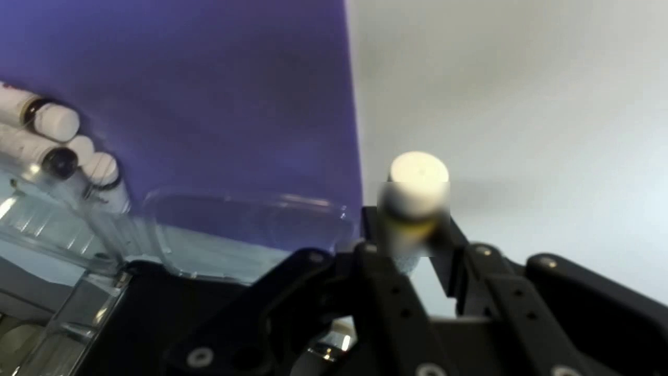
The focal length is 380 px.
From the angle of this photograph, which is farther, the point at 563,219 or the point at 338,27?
the point at 563,219

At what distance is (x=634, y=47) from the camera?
0.437ft

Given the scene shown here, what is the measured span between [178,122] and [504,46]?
7.29 inches

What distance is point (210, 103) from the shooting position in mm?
214

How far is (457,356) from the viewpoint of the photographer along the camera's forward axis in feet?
0.278

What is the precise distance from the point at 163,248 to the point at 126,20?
1.008ft

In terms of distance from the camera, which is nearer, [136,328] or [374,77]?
[374,77]

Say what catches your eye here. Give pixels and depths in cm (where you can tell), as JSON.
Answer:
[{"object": "white table", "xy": [500, 120], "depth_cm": 17.3}, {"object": "bottle", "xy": [419, 169], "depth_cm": 14.0}, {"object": "low empty clear tray", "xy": [251, 209]}]

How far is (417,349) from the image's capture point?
7.5 cm

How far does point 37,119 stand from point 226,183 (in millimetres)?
120

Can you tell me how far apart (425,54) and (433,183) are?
56 millimetres

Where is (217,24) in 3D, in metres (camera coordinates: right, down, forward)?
(-0.053, -0.073, 0.170)

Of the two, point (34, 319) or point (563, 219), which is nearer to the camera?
point (563, 219)

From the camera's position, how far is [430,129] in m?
0.188

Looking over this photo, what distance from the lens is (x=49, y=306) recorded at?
4.341 feet

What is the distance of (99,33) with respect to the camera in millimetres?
192

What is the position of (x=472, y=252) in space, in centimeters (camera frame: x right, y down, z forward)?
(4.5, 2.0, 12.5)

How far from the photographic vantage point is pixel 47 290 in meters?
1.201
